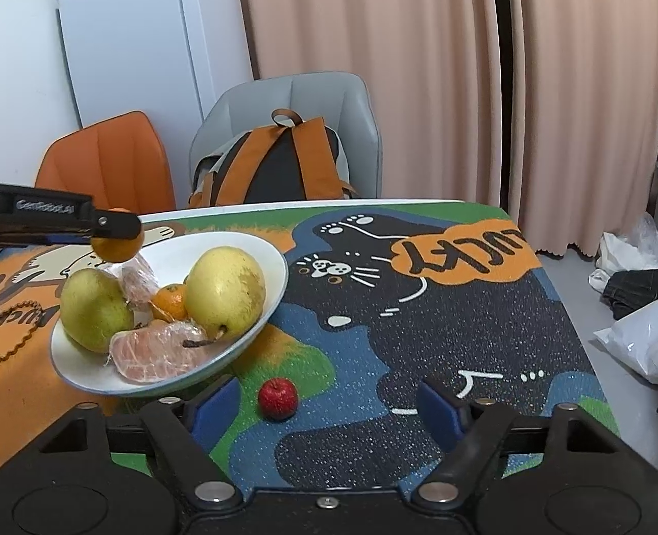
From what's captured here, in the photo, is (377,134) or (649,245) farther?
(649,245)

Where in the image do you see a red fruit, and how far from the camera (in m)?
(277, 398), 0.211 m

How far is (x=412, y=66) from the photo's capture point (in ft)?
4.276

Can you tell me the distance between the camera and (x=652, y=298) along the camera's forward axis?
3.696 feet

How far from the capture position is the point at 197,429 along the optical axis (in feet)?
0.305

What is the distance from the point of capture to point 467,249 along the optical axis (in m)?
0.363

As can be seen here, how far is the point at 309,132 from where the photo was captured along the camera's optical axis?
75.2 cm

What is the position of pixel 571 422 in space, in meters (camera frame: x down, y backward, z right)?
(0.037, -0.074, 0.060)

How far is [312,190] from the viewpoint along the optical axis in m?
0.714

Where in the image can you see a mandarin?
(116, 249)

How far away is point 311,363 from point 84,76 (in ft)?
4.303

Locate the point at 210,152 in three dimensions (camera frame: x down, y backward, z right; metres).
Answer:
(-0.280, -0.863, -0.286)

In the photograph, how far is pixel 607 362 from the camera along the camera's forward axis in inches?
41.88

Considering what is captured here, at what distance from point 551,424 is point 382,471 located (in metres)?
0.130

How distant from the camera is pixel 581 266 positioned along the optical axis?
155.4 centimetres

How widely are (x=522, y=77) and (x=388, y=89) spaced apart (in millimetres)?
543

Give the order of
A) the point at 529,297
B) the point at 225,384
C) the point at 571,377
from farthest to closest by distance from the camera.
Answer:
the point at 529,297
the point at 571,377
the point at 225,384

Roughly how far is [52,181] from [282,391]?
46.12 inches

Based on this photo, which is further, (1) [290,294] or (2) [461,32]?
(2) [461,32]
